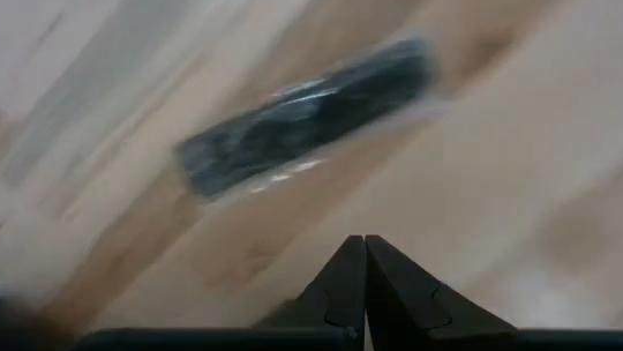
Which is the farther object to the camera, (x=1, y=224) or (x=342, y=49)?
(x=1, y=224)

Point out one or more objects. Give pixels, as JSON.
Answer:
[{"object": "clear packet", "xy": [309, 114]}]

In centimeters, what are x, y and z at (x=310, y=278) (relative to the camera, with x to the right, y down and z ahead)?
(0.0, 5.7, 20.6)

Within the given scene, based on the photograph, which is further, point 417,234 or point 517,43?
point 417,234

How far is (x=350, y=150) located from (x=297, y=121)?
0.029m

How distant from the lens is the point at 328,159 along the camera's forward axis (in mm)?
185

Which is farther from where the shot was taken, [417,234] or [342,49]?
[417,234]

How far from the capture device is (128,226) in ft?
0.639

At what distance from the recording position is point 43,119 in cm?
17.8

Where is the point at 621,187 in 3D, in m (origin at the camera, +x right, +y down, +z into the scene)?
(0.170, 0.007, 0.193)

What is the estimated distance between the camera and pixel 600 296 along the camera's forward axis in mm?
214

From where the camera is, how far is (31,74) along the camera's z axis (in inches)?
6.78

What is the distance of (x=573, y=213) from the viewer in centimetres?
19.7

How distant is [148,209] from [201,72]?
74 millimetres

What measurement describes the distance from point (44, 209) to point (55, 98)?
0.185 feet

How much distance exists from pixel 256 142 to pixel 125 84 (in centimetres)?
6.3

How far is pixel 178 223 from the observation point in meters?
0.195

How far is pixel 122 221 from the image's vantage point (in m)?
0.194
